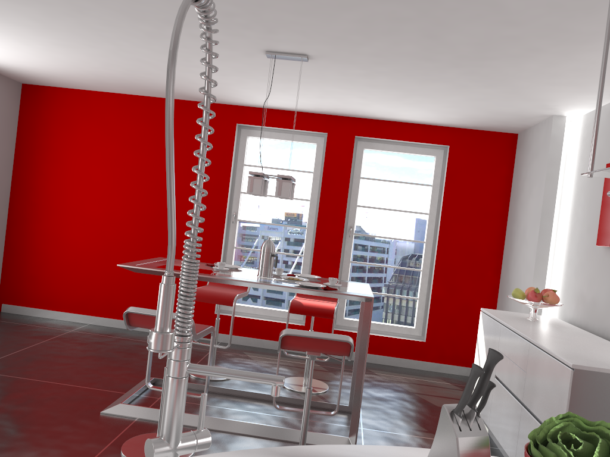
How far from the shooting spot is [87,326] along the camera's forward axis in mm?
5769

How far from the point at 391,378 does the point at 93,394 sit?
2.73m

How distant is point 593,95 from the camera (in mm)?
3896

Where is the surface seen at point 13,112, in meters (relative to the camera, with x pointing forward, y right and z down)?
(5.89, -3.25, -1.30)

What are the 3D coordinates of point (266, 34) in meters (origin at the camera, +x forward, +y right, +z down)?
(3.41, -0.25, -1.26)

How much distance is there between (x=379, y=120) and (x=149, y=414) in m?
3.69

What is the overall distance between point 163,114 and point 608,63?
4.31 meters

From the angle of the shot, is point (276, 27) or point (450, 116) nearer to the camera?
point (276, 27)

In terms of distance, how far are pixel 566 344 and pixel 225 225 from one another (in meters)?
3.69

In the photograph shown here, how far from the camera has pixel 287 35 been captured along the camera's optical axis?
11.1ft

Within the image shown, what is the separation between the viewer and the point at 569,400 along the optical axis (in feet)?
8.62

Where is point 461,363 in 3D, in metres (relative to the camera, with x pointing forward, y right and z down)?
(5.60, 1.66, 1.44)

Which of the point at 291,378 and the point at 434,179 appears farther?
the point at 434,179

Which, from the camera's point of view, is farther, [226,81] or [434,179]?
[434,179]

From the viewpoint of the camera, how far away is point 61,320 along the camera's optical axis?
5.92m

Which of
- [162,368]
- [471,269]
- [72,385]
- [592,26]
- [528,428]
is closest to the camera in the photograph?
[592,26]

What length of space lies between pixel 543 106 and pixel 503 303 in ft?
6.63

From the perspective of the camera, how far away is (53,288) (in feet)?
19.5

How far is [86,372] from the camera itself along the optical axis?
14.0ft

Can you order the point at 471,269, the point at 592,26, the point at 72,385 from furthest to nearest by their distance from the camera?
the point at 471,269, the point at 72,385, the point at 592,26

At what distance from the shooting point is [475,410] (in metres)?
1.15

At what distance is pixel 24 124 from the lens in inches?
235

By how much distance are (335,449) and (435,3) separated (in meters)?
2.24
